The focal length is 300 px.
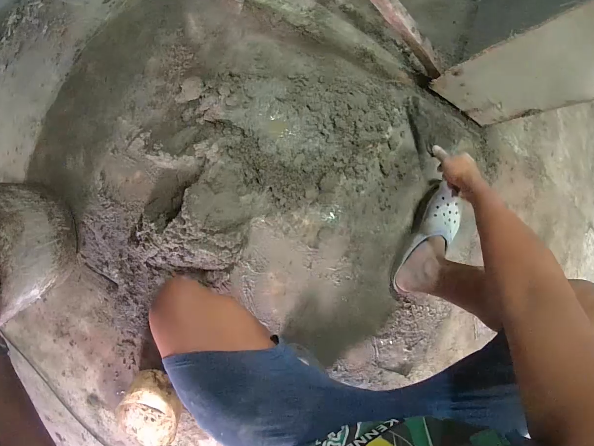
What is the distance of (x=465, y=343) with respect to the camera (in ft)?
2.670

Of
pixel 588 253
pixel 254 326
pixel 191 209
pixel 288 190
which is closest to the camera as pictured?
pixel 254 326

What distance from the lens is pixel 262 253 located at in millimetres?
668

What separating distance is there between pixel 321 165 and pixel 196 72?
36.4cm

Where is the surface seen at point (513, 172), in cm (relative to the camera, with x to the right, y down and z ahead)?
(69.4, -16.7, 78.3)

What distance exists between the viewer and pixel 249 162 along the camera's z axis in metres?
0.619

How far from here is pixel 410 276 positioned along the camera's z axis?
64.1 cm

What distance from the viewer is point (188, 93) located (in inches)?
23.62

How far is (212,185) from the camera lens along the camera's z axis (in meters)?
0.562

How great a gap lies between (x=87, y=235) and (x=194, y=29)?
0.565 metres

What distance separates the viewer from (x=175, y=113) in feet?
1.974

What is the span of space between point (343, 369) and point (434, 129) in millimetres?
653

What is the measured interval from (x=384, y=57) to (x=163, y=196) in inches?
25.23

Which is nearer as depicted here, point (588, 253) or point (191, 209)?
point (191, 209)

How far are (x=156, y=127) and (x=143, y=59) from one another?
200 mm

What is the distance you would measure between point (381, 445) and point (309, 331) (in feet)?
1.494

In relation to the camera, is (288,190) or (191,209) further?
(288,190)

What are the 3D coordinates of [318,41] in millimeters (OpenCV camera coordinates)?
(40, -444, 646)

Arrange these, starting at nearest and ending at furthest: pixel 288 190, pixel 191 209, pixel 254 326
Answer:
pixel 254 326 → pixel 191 209 → pixel 288 190

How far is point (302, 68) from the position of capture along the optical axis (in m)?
0.630

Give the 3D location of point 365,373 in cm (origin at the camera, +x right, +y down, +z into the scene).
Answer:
(17.2, 40.4, 72.1)

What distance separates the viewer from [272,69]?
2.019 ft
